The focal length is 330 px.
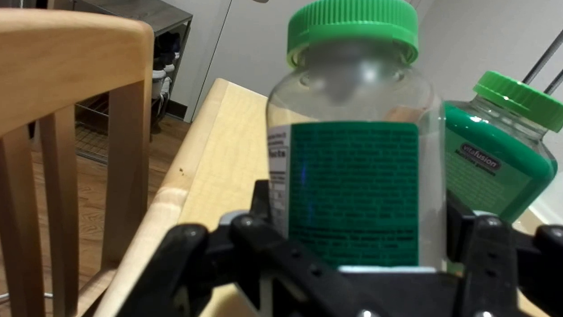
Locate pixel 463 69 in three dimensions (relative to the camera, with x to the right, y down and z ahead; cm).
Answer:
(82.4, -40.2, 148.8)

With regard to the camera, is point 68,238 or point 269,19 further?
point 269,19

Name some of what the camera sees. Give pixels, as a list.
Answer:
- clear bottle (354,190)

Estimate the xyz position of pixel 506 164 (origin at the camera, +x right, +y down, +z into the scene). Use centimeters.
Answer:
(14.2, 0.4, 20.7)

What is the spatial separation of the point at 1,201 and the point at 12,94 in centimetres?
7.6

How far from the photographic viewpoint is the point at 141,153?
1.262ft

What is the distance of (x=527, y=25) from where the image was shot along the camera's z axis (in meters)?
1.21

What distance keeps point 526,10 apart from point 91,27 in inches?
60.69

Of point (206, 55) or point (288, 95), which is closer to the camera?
point (288, 95)

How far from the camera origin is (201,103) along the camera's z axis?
2254 mm

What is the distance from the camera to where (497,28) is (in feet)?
4.49

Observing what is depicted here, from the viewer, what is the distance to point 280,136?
0.13 metres

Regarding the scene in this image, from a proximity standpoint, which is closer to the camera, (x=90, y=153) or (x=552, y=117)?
(x=552, y=117)

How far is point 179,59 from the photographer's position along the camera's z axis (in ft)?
6.62

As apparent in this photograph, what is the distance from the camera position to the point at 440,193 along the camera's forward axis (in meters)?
0.12

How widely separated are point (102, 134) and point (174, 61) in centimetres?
55.5

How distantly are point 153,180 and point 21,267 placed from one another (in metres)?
1.44

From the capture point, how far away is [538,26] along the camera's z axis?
3.825 feet
